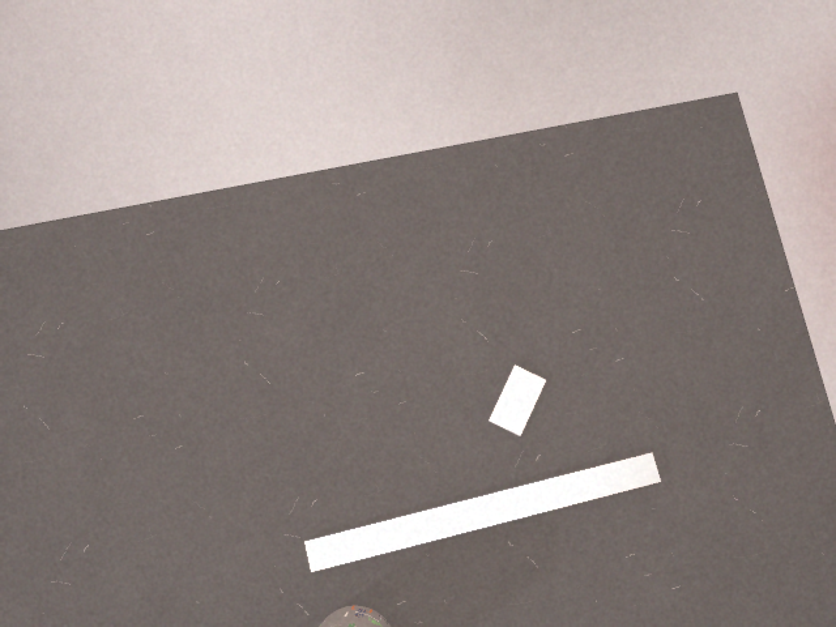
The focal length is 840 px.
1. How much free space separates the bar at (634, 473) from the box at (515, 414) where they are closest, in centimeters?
3.9
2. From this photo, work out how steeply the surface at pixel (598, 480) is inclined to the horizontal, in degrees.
0
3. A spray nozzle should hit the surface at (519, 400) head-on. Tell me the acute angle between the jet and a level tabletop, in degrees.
90
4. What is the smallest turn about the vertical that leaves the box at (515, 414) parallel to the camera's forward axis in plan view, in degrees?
27
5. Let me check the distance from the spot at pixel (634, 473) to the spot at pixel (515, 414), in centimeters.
10.6
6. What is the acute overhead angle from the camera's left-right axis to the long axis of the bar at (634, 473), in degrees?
14
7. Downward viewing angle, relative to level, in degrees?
78
